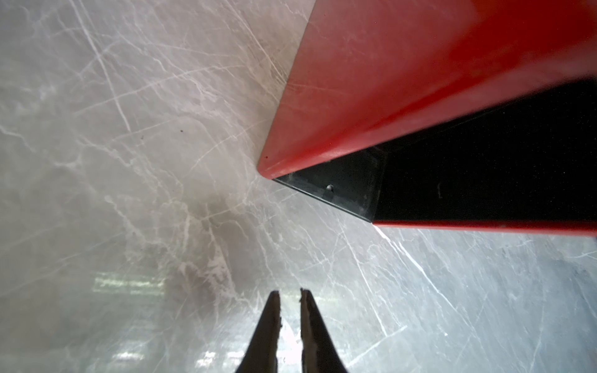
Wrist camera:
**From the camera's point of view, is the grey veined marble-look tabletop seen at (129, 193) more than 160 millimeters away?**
no

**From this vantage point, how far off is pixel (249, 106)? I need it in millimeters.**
143 millimeters

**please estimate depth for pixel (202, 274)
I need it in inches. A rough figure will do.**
5 inches

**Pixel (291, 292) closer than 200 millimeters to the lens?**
yes

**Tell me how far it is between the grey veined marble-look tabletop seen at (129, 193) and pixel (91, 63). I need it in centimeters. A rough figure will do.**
7 centimeters

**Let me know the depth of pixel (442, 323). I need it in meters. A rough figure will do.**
0.18 meters

